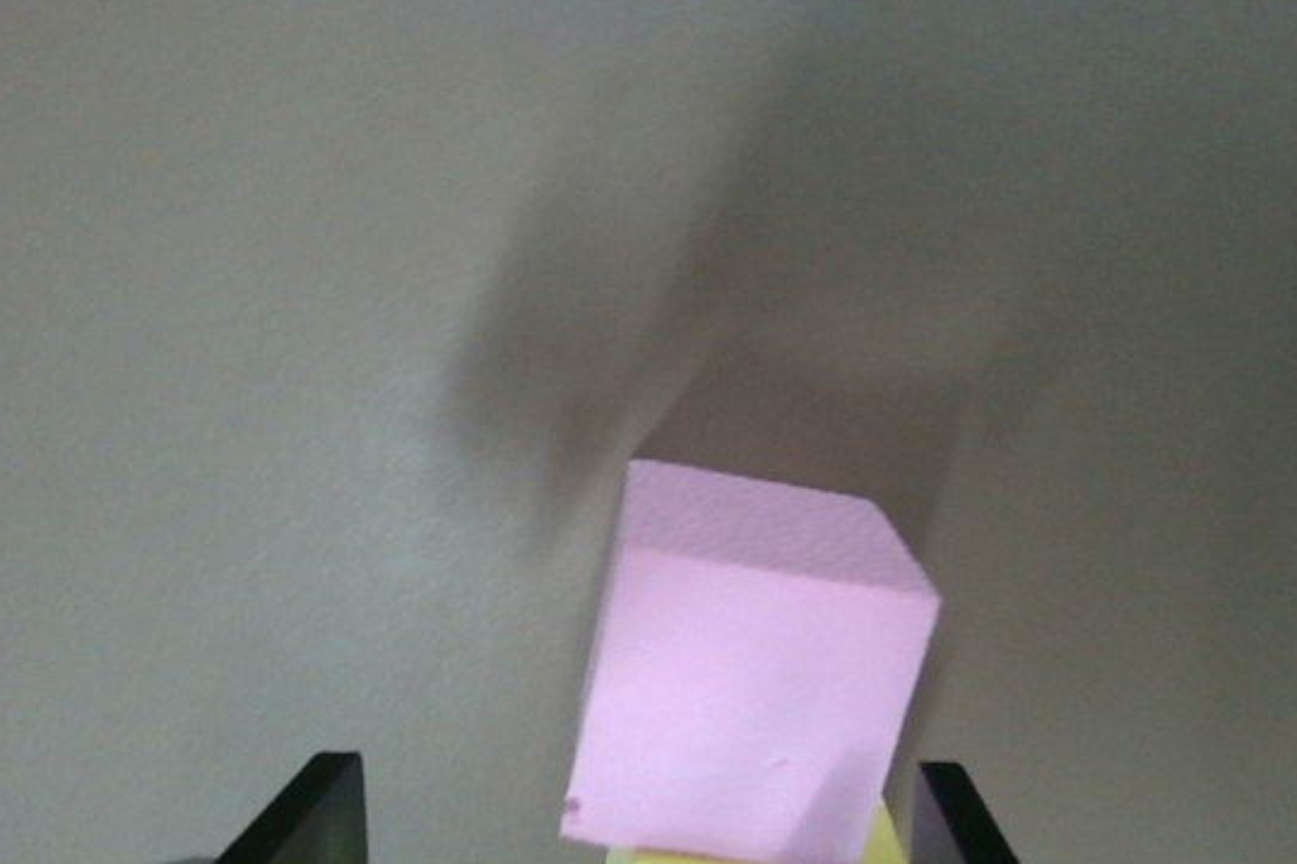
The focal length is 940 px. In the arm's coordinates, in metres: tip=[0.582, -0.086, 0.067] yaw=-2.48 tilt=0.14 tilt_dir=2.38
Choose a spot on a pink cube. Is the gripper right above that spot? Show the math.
Pink cube: pixel (744, 667)
Spot straight below the gripper: (642, 769)
Gap right in the image ~ 0.020 m
Gap up in the image ~ 0.021 m
Image right, in the arm's axes = (cos(yaw), sin(yaw)) = (cos(-2.48), sin(-2.48)) = (-0.789, -0.614)
Image up, in the arm's axes = (-sin(yaw), cos(yaw)) = (0.614, -0.789)
Move = gap right * image right + gap up * image up = 0.020 * (-0.789, -0.614) + 0.021 * (0.614, -0.789) = (-0.003, -0.029) m
Target = tip + move = (0.582, -0.086) + (-0.003, -0.029) = (0.579, -0.115) m
Distance to move = sqrt((-0.003)**2 + (-0.029)**2) = 0.029 m
Lined up (within 0.02 m)? 0.029 >= 0.02, so no
